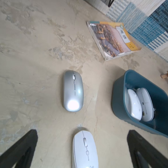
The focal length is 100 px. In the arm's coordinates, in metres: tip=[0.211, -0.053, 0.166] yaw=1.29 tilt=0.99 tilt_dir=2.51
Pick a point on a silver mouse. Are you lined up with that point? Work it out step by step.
Silver mouse: at (73, 90)
Spot straight below the gripper: (53, 130)
Gap right in the image: about 0.034 m
Gap up in the image: about 0.087 m
Image right, in the arm's axes = (cos(yaw), sin(yaw)) = (cos(1.29), sin(1.29)) = (0.277, 0.961)
Image up, in the arm's axes = (-sin(yaw), cos(yaw)) = (-0.961, 0.277)
Move = gap right * image right + gap up * image up = 0.034 * (0.277, 0.961) + 0.087 * (-0.961, 0.277) = (-0.074, 0.057) m
Goal = tip + move = (0.211, -0.053) + (-0.074, 0.057) = (0.137, 0.004) m
Distance to move = sqrt((-0.074)^2 + 0.057^2) = 0.093 m
Lined up (within 0.02 m)? 0.093 >= 0.02, so no
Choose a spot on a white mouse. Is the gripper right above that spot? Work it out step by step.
White mouse: at (84, 149)
Spot straight below the gripper: (53, 130)
Gap right in the image: about 0.065 m
Gap up in the image: about -0.035 m
Image right, in the arm's axes = (cos(yaw), sin(yaw)) = (cos(1.29), sin(1.29)) = (0.277, 0.961)
Image up, in the arm's axes = (-sin(yaw), cos(yaw)) = (-0.961, 0.277)
Move = gap right * image right + gap up * image up = 0.065 * (0.277, 0.961) + (-0.035) * (-0.961, 0.277) = (0.052, 0.053) m
Goal = tip + move = (0.211, -0.053) + (0.052, 0.053) = (0.263, 0.000) m
Distance to move = sqrt(0.052^2 + 0.053^2) = 0.074 m
Lined up (within 0.02 m)? 0.074 >= 0.02, so no
